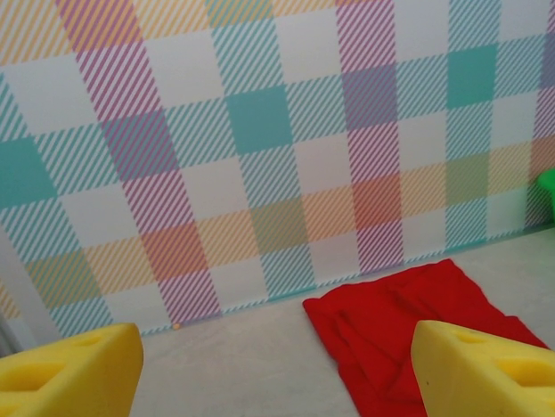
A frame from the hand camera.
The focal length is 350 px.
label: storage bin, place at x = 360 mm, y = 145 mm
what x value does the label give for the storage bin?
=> 360 mm
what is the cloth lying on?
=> the cloth is lying on a pale, light-coloured surface.
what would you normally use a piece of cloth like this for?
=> it's normally used for wiping or covering things.
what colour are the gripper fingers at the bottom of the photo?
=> yellow
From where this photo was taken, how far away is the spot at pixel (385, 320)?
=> Approx. 489 millimetres
